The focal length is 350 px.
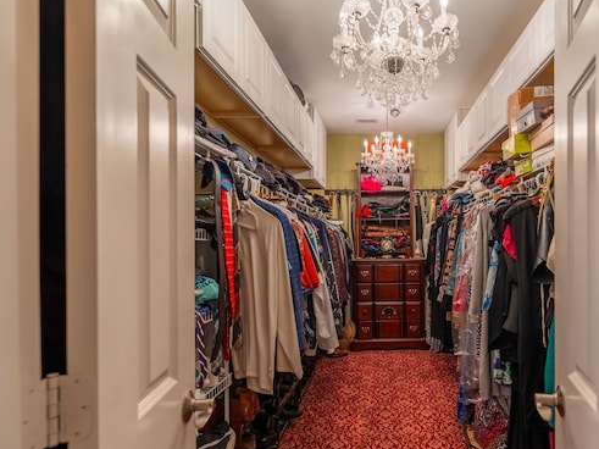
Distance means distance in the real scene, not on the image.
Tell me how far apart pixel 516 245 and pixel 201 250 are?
1270 mm

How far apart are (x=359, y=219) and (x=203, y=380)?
3446 millimetres

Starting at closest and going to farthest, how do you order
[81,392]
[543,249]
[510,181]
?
[81,392] < [543,249] < [510,181]

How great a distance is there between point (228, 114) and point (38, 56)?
1820 millimetres

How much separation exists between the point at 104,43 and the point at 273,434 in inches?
85.5

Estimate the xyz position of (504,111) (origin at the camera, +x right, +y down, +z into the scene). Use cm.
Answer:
(142, -78, 235)

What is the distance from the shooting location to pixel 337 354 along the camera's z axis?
355 cm

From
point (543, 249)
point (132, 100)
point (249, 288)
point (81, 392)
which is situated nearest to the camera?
point (81, 392)

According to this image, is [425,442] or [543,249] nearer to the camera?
[543,249]

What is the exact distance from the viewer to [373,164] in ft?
11.8

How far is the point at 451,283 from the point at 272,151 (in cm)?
185

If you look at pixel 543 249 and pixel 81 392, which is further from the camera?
pixel 543 249

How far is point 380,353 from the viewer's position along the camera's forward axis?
3.63 metres

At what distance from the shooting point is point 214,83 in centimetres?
184

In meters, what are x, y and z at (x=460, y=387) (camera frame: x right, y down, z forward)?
(0.95, 0.96, 1.97)

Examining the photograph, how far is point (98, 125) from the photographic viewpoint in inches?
19.8

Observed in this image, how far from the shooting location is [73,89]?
0.50 m

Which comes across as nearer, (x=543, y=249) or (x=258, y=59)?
(x=543, y=249)

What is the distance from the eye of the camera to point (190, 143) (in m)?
0.88

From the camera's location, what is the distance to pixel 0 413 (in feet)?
1.34

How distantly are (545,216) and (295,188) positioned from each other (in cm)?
214

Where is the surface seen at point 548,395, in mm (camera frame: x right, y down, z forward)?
(593, 408, 778)

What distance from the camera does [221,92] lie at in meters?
1.93
